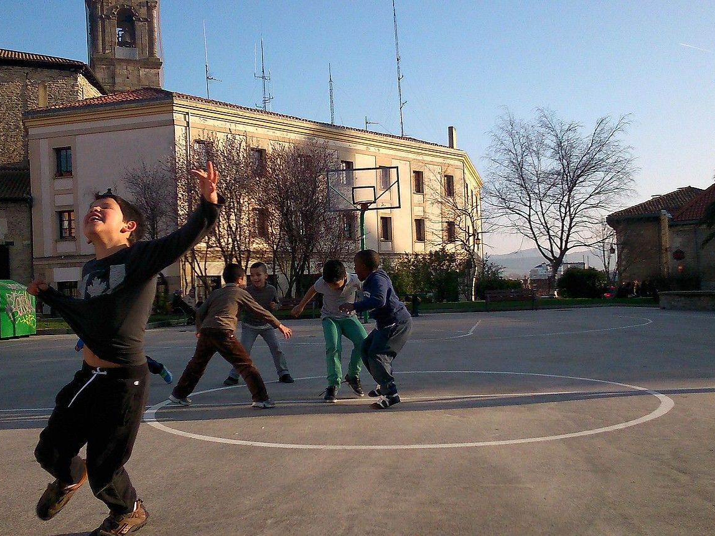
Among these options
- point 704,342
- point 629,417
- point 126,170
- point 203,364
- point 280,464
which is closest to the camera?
point 280,464

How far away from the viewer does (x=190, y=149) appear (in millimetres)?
42304

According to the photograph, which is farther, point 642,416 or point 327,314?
point 327,314

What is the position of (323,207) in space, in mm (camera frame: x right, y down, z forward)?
(-1858, -3248, 41865)

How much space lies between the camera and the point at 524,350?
50.5ft

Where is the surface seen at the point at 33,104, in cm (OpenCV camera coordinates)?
(-2135, -1078, 5021)

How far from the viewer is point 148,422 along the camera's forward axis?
793 centimetres

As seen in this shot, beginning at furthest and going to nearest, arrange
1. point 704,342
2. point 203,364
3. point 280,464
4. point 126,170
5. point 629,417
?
point 126,170
point 704,342
point 203,364
point 629,417
point 280,464

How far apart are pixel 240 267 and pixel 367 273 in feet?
5.61

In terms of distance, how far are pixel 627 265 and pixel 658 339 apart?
43761 millimetres

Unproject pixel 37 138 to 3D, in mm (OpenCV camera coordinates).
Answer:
(-19040, -7691, 45316)

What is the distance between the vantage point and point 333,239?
43.3 m

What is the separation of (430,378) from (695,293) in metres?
24.9

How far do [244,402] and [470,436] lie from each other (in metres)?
3.34

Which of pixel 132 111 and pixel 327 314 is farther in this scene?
pixel 132 111

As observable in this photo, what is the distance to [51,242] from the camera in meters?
44.8

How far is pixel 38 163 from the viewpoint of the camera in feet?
148

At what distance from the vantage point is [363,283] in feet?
28.1

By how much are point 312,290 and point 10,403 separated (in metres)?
4.15

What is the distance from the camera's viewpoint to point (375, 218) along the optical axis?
5503 cm

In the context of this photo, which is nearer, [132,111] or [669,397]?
[669,397]

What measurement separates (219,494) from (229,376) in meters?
6.03

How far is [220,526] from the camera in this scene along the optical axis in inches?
171
